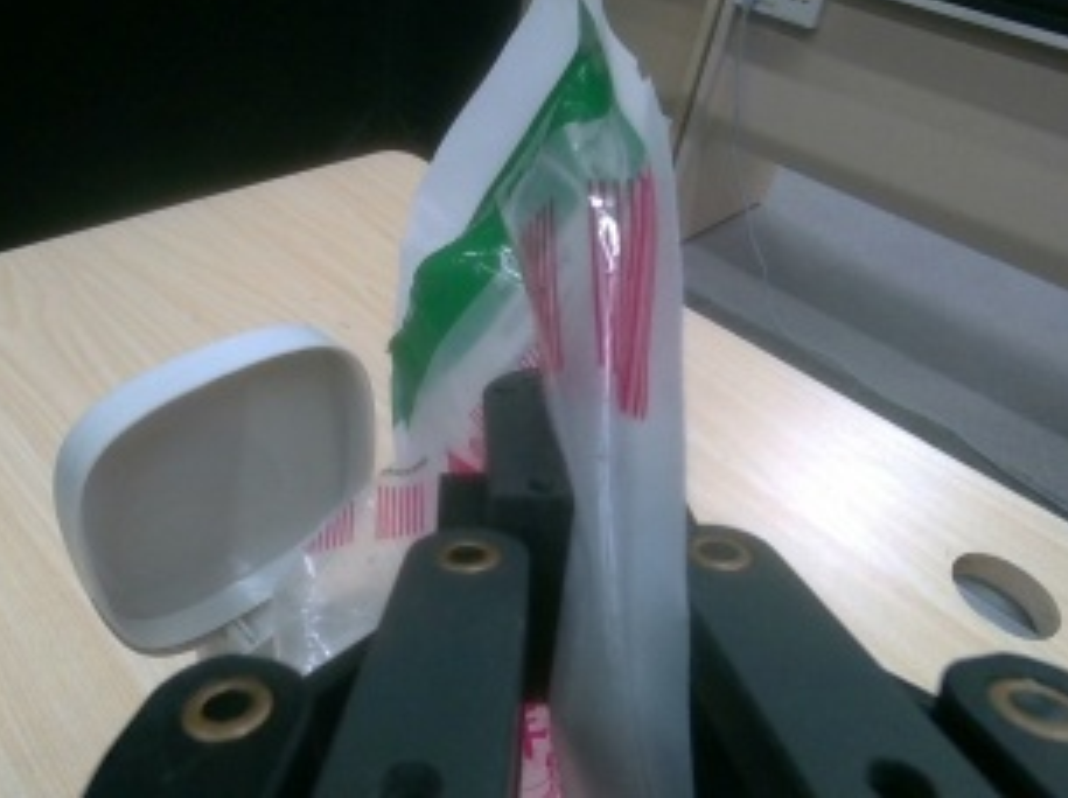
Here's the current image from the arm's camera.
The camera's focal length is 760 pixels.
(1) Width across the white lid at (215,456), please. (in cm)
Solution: 7.6 centimetres
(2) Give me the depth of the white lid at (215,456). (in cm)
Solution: 16.8 centimetres
